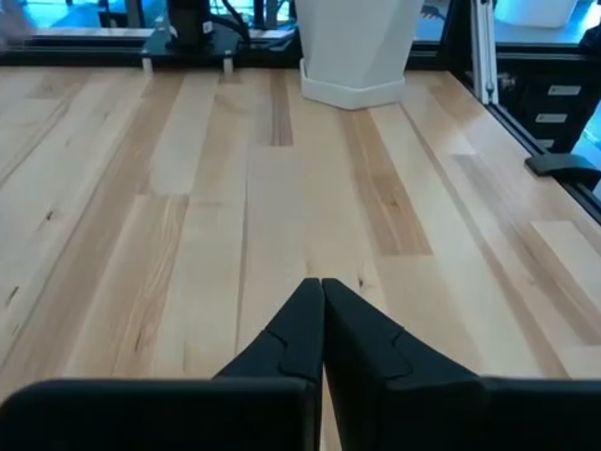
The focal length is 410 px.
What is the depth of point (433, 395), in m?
0.041
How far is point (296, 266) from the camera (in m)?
0.281
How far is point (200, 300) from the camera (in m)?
0.256
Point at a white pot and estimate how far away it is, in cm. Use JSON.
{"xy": [356, 31], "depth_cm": 42.0}
